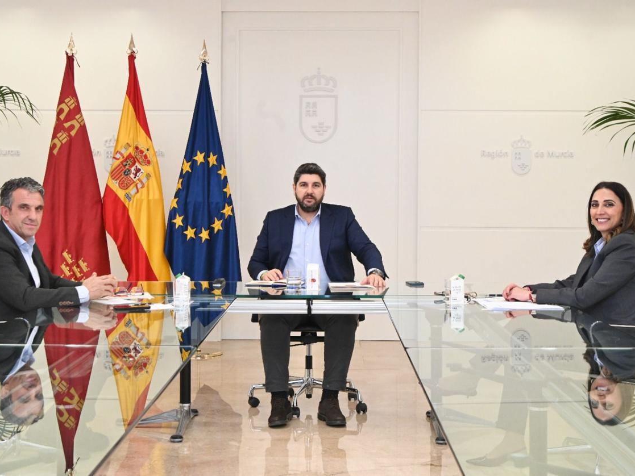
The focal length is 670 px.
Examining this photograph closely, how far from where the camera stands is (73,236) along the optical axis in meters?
5.40

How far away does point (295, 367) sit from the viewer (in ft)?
17.1

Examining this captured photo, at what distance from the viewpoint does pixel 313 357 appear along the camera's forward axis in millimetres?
5703

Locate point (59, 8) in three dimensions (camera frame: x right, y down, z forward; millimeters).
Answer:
(-2333, -2078, 6087)

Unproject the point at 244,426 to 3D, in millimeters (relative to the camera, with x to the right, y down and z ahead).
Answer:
(-408, 1049, 3751)

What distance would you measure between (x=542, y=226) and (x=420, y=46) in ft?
6.45

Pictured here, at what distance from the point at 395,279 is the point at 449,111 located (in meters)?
1.61

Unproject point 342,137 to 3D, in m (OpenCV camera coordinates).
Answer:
(0.23, -0.92, 6.19)

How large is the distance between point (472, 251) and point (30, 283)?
4.06 m

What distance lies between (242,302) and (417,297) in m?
0.89

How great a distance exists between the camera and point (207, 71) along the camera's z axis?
19.5 feet

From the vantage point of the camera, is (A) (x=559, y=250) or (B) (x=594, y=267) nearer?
(B) (x=594, y=267)

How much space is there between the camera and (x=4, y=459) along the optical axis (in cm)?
126

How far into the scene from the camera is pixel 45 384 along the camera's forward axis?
1.72 meters

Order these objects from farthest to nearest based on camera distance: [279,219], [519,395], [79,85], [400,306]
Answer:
[79,85] > [279,219] > [400,306] > [519,395]

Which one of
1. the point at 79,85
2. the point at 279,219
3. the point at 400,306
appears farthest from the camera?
the point at 79,85

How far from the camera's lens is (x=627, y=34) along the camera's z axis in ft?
20.0

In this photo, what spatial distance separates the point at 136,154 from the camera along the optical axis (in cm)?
560

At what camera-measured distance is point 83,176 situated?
544 cm

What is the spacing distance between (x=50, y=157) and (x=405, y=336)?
13.1 feet

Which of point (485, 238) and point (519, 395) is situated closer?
point (519, 395)

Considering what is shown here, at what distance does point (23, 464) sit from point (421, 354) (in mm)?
1254
